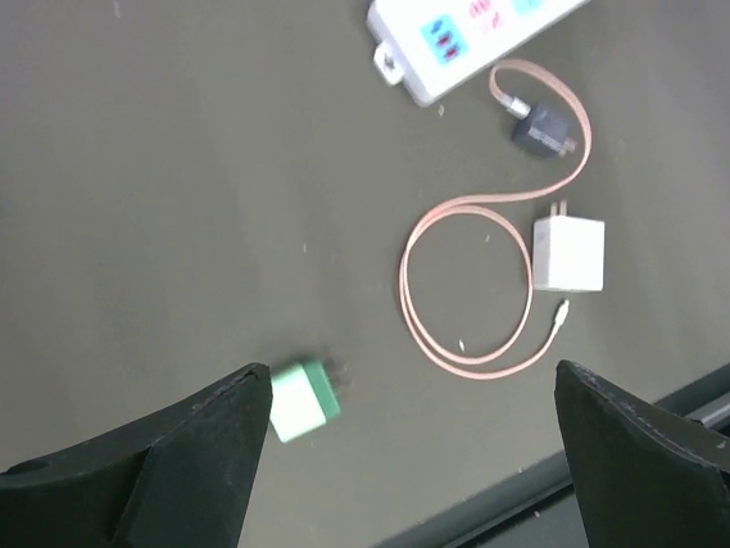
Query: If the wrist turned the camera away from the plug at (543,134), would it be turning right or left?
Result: Left
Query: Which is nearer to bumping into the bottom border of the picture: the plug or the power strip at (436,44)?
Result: The plug
